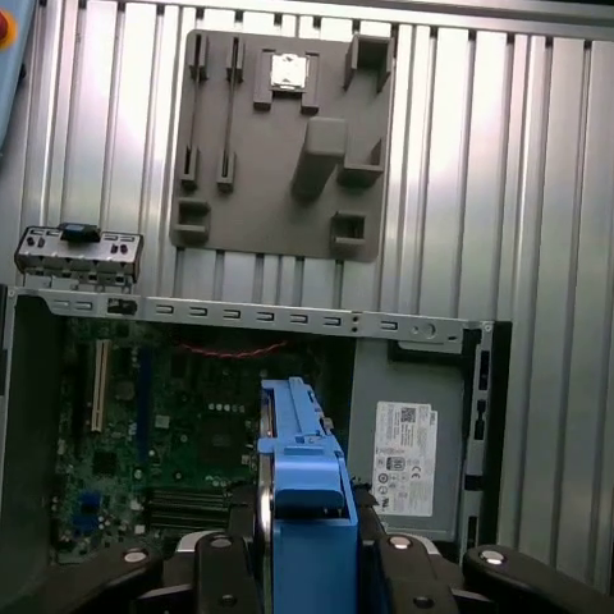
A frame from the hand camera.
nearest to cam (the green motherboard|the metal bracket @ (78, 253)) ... the metal bracket
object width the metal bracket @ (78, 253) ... 4.5 centimeters
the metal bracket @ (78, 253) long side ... 9.2 centimeters
